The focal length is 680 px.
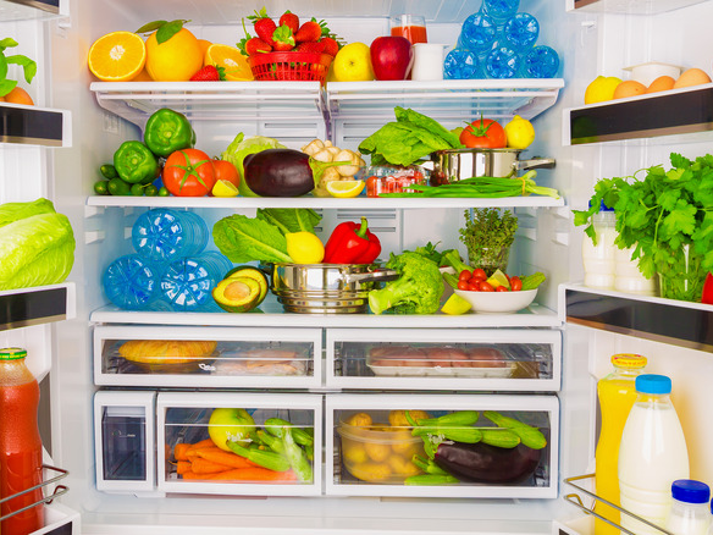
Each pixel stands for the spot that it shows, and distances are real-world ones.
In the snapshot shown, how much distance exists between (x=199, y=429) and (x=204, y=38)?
1498 millimetres

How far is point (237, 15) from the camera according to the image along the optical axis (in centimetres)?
253

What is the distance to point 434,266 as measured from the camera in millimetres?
2221

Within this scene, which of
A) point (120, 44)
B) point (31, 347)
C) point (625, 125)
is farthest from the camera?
point (120, 44)

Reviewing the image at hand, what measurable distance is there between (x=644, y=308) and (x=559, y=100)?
37.8 inches

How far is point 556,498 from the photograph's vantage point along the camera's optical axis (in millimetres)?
2187

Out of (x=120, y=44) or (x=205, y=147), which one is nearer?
(x=120, y=44)

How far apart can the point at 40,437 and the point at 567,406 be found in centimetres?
153

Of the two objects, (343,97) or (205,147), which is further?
(205,147)

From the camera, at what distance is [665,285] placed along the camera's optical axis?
57.7 inches

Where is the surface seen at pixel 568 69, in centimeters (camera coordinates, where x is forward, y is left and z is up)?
(210, -63, 60)

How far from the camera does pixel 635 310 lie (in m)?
1.46

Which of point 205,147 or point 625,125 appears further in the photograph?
point 205,147

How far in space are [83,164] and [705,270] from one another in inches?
66.1

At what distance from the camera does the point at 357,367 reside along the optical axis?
84.8 inches

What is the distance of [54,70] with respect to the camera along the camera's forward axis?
5.90ft

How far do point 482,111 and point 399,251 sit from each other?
603 mm

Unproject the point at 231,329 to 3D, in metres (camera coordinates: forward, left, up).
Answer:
(2.11, 0.39, -0.19)

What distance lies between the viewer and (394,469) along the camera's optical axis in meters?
2.16

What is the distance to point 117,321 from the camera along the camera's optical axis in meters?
2.10

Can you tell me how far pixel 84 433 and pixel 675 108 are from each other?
1818 millimetres

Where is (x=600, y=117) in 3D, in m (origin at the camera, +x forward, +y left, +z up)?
(1.58, -0.55, 0.34)

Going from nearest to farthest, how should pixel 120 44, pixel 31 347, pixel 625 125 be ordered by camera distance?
pixel 625 125 → pixel 31 347 → pixel 120 44
